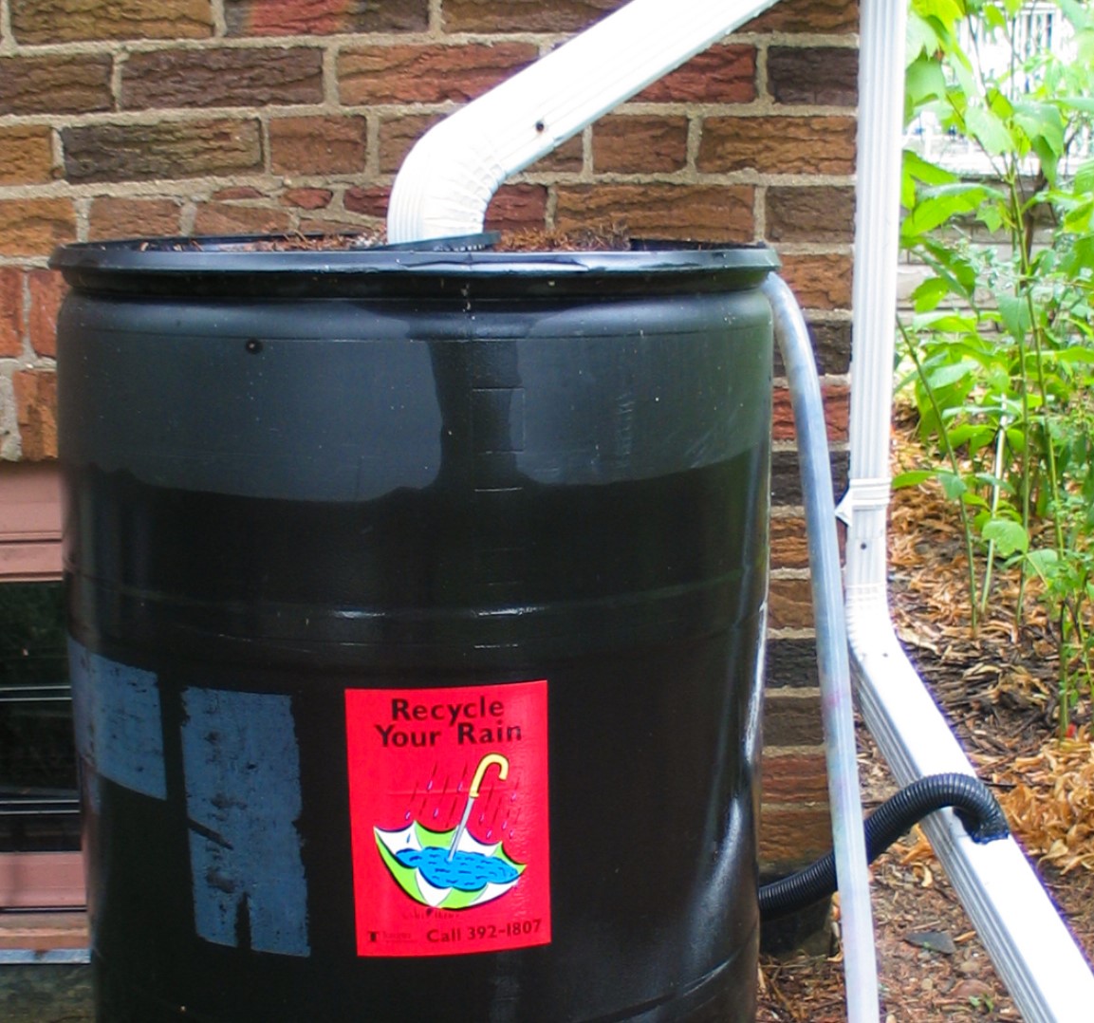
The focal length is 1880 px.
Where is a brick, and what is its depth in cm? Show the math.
Location: (162, 150)
Edges: (65, 155), (260, 145)
Size in pixels = sqrt((260 - 65)**2 + (155 - 145)**2) = 195 px
Actual size ~ 20.6 cm
Depth = focal length * actual size / size in pixels = 1880 * 20.6 / 195 = 198.6 cm
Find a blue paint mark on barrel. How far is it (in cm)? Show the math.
Location: (244, 820)
Edges: (229, 691), (262, 951)
Size in pixels = sqrt((262 - 229)**2 + (951 - 691)**2) = 262 px
Actual size ~ 20.0 cm
Depth = focal length * actual size / size in pixels = 1880 * 20.0 / 262 = 143.5 cm
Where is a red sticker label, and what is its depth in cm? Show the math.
Location: (449, 820)
Edges: (449, 691), (451, 953)
Size in pixels = sqrt((451 - 449)**2 + (953 - 691)**2) = 262 px
Actual size ~ 19.6 cm
Depth = focal length * actual size / size in pixels = 1880 * 19.6 / 262 = 140.6 cm
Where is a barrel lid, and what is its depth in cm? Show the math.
Location: (399, 269)
Edges: (49, 263), (771, 269)
Size in pixels = sqrt((771 - 49)**2 + (269 - 263)**2) = 722 px
Actual size ~ 53.3 cm
Depth = focal length * actual size / size in pixels = 1880 * 53.3 / 722 = 138.8 cm
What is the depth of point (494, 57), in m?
1.958
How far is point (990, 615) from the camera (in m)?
2.776
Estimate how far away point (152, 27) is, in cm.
195.5
